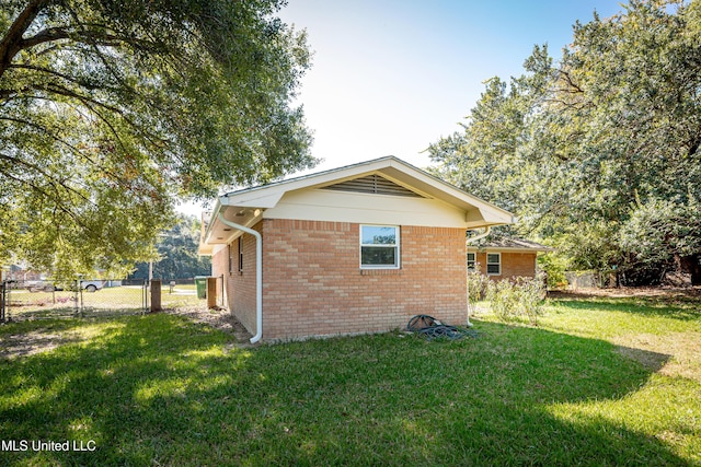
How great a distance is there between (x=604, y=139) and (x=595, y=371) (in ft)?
27.4

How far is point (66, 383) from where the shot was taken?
16.2 ft

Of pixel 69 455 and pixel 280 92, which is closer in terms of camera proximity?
pixel 69 455

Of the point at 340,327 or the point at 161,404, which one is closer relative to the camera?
the point at 161,404

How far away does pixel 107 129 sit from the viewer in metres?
10.3

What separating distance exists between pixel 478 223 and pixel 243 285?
6354 mm

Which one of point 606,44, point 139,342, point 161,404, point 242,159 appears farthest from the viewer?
point 606,44

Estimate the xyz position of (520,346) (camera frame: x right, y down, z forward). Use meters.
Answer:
(3.37, 2.23, 7.05)

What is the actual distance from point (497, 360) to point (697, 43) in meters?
10.2

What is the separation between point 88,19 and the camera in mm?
6719

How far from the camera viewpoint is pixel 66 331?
363 inches

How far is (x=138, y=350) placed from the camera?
6.86 m

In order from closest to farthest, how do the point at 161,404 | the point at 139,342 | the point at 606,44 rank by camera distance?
1. the point at 161,404
2. the point at 139,342
3. the point at 606,44

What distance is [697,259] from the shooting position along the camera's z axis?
58.7 ft

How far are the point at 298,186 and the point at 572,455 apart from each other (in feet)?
18.8

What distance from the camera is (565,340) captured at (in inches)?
299

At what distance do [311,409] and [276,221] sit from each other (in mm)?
4076

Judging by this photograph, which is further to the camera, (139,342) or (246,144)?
(246,144)

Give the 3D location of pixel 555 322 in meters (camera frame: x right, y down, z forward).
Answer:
(5.88, 2.54, 10.20)

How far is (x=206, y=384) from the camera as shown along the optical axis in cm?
479

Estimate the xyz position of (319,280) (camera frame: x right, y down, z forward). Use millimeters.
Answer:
(-661, 997, 7551)

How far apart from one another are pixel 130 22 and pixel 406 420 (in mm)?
6863

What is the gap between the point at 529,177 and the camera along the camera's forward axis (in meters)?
13.0
